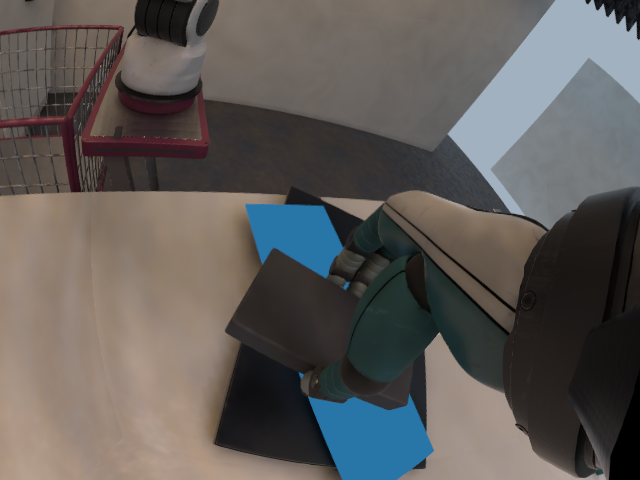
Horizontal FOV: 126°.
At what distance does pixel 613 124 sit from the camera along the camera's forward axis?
9.684 ft

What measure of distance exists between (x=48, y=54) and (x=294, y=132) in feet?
6.638

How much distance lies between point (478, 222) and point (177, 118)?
0.520m

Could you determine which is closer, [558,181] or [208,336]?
[208,336]

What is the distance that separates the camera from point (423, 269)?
84mm

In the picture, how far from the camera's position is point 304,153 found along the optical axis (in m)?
2.178

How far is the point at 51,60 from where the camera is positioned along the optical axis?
1.129m

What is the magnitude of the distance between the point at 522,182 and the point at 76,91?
21.855 feet

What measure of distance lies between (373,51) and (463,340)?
275.2cm

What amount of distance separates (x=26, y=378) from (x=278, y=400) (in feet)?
0.812

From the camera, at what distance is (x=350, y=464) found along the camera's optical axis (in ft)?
0.707

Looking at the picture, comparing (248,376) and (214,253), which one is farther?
(214,253)

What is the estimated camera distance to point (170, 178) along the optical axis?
1.438 meters

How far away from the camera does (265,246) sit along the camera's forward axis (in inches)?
12.96

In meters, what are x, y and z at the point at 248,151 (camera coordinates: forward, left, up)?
(1.883, 0.487, 0.602)

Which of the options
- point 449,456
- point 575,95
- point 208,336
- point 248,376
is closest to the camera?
point 248,376

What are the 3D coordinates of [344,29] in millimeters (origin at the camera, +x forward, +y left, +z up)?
(1925, -198, 1699)

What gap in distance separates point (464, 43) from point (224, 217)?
324.2 cm

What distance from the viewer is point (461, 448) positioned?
303mm

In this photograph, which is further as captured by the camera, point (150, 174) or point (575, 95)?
point (575, 95)

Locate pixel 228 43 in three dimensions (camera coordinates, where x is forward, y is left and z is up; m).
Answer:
(1.726, 0.669, 1.438)

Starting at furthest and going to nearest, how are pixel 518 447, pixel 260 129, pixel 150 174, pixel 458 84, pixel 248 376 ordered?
1. pixel 458 84
2. pixel 260 129
3. pixel 150 174
4. pixel 518 447
5. pixel 248 376

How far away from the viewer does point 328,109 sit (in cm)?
261.5
